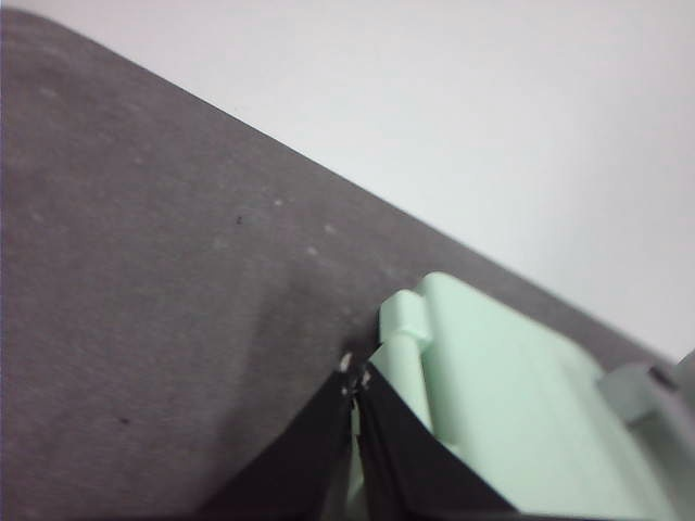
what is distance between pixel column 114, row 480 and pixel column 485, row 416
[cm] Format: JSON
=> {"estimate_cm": 17.3}
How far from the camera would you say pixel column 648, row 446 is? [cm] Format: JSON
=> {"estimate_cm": 29.7}
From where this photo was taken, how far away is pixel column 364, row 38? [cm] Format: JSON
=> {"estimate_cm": 63.6}
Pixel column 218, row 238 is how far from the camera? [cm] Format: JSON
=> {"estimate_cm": 41.2}
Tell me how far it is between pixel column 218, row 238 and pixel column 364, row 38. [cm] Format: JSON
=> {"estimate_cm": 37.1}
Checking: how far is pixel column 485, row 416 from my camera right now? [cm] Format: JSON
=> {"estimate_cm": 24.3}
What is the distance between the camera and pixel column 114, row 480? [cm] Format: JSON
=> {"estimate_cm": 21.7}
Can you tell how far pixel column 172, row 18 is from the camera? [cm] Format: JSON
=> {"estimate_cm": 62.0}
